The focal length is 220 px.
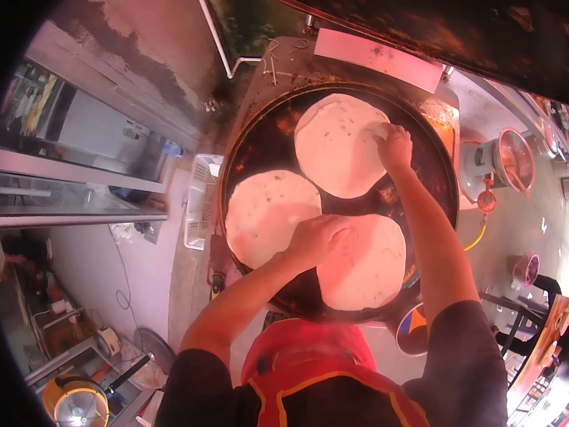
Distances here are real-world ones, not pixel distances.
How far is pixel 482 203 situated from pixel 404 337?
0.55 meters

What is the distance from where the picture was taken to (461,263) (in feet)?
0.74

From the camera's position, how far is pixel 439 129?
485 millimetres

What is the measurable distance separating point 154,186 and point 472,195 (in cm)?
171.3

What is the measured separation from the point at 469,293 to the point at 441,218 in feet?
0.43

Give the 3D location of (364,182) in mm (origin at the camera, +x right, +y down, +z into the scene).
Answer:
(181, -71, 474)

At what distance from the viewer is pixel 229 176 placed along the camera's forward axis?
0.48 m

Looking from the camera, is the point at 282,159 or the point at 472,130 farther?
the point at 472,130

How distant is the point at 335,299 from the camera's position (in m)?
0.47

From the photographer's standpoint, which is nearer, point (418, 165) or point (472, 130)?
point (418, 165)

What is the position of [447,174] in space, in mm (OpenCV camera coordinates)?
(420, -105, 449)

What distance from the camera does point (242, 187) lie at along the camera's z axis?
19.00 inches

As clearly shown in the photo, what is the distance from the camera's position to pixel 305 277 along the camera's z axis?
47.2 centimetres

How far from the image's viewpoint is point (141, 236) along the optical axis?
123.0cm

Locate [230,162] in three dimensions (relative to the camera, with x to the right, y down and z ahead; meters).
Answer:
(-0.125, -0.116, 0.482)

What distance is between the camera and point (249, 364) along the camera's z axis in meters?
0.46

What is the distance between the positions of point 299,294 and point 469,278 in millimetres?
352

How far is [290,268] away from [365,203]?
0.24m

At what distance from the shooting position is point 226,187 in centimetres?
48.5

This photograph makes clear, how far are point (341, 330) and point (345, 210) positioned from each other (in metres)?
0.40
